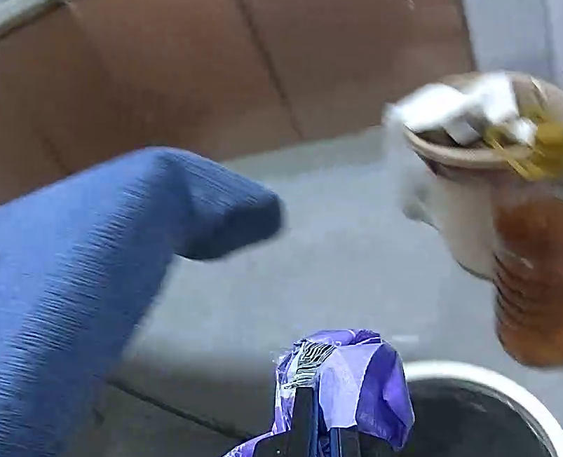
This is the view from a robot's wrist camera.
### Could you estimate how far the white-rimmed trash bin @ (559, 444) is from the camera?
24.0 cm.

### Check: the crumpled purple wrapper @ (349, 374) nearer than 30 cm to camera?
yes

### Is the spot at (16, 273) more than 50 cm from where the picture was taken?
no

